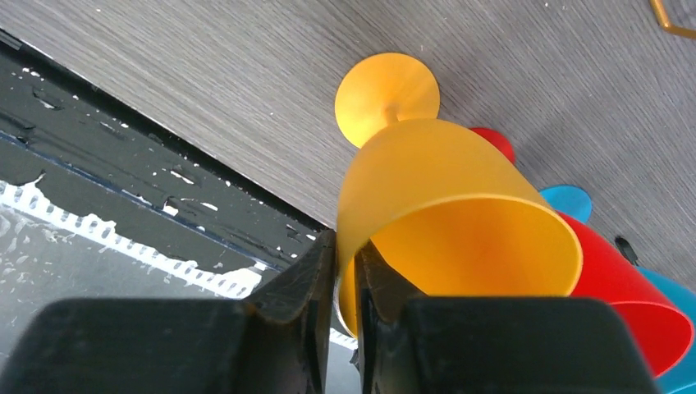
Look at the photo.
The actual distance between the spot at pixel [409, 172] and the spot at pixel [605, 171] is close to 271 millimetres.
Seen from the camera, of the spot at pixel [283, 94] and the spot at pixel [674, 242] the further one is the spot at pixel [674, 242].
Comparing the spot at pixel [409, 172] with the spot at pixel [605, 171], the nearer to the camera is the spot at pixel [409, 172].
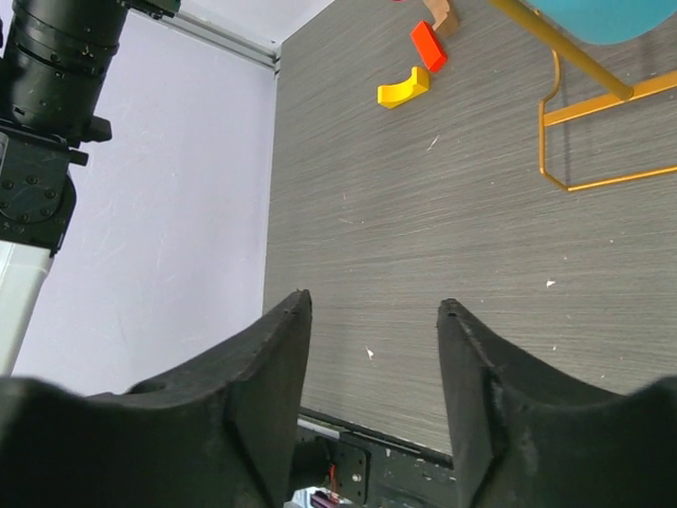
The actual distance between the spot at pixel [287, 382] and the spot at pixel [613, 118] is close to 417 millimetres.
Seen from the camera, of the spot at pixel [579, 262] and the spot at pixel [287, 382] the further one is the spot at pixel [579, 262].
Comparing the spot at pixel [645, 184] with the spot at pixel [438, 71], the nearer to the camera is the spot at pixel [645, 184].
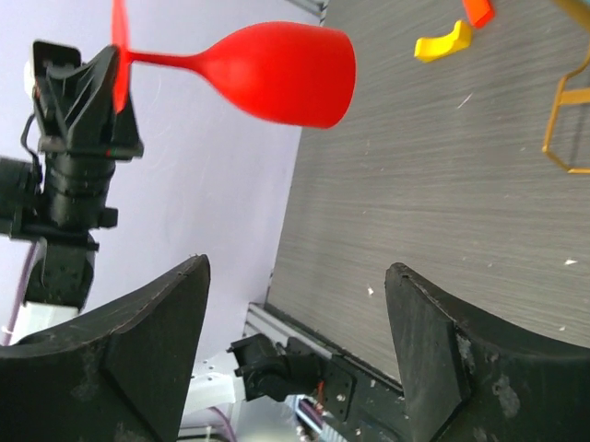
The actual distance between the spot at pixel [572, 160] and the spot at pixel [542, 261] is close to 103 millimetres.
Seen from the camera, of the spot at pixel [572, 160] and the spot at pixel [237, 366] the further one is the spot at pixel [237, 366].
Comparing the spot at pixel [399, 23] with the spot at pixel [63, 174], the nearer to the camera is the spot at pixel [63, 174].
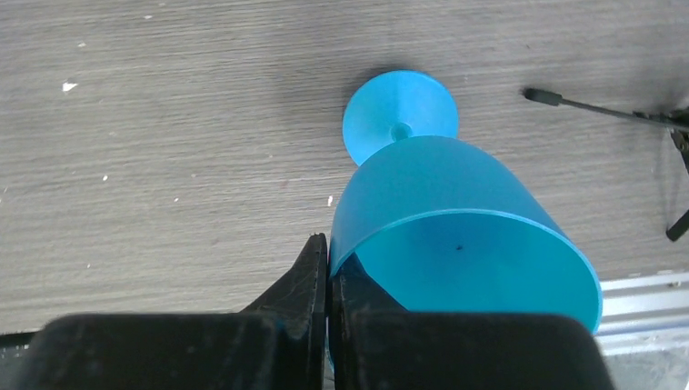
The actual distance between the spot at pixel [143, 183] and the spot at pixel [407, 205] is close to 232 millimetres.
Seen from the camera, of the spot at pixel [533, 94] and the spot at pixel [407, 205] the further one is the spot at pixel [533, 94].
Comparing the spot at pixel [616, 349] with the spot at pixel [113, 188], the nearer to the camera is the spot at pixel [113, 188].
